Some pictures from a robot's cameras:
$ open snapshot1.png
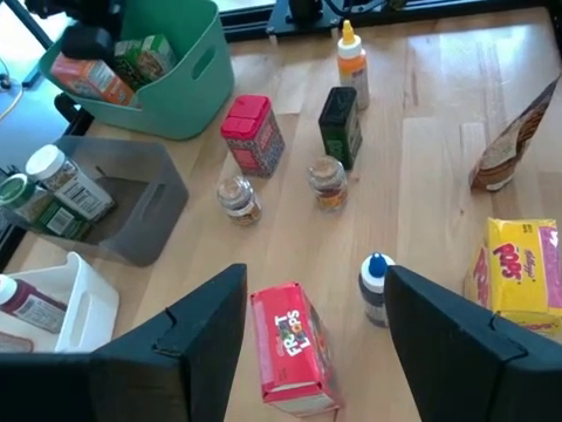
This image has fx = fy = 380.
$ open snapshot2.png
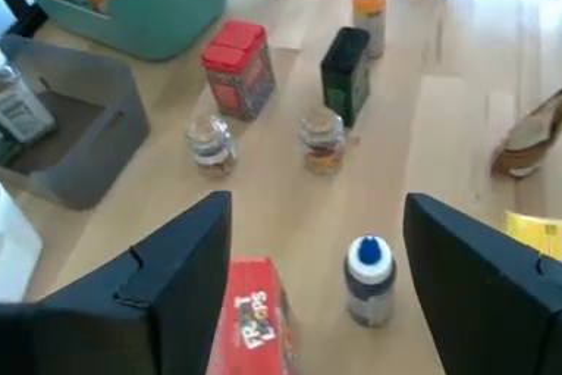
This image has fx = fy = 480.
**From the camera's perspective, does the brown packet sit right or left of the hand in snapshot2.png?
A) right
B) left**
A

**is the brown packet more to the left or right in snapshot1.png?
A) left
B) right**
B

